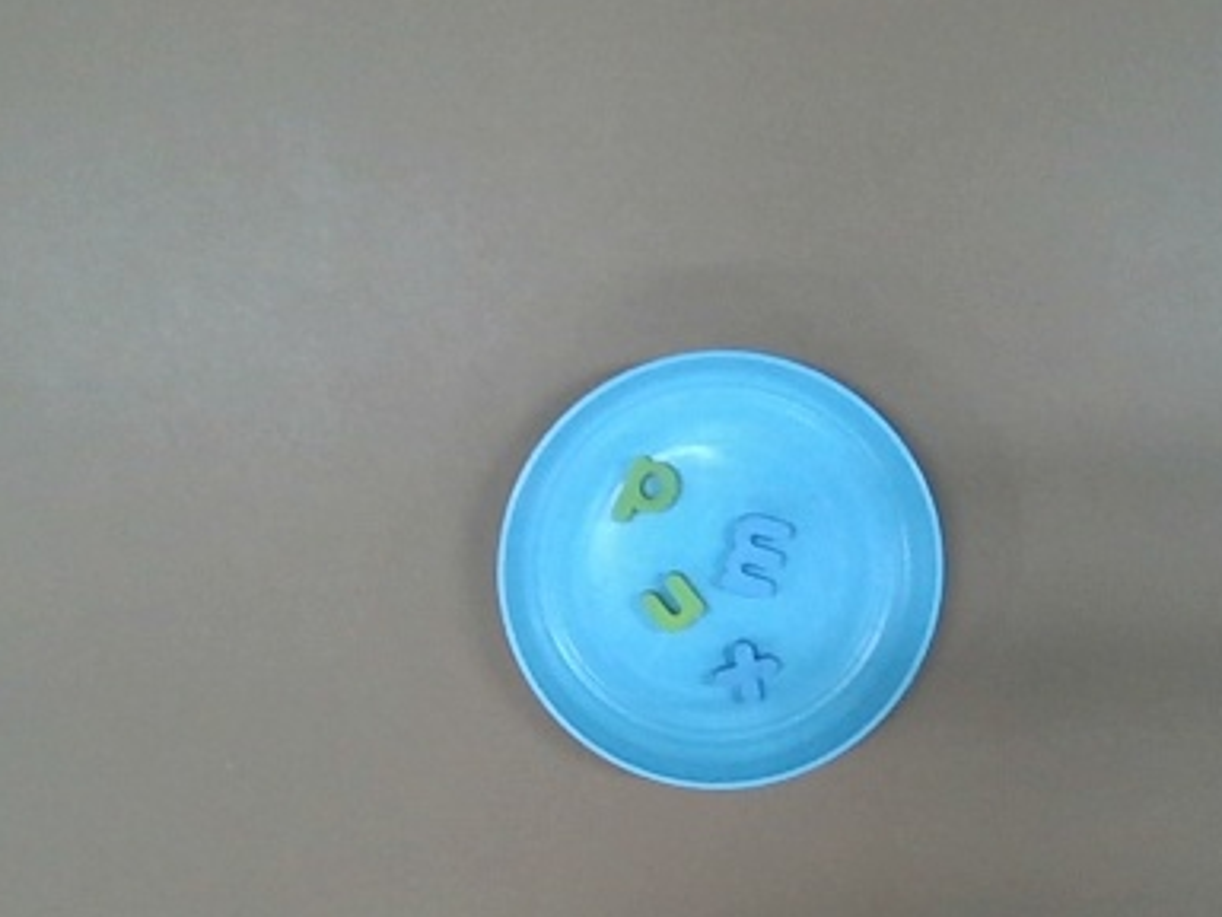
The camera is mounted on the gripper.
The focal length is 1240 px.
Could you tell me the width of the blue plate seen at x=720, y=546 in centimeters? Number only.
20.0

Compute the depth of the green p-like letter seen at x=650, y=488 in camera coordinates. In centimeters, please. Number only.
56.9

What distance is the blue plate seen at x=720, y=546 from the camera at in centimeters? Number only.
57.4

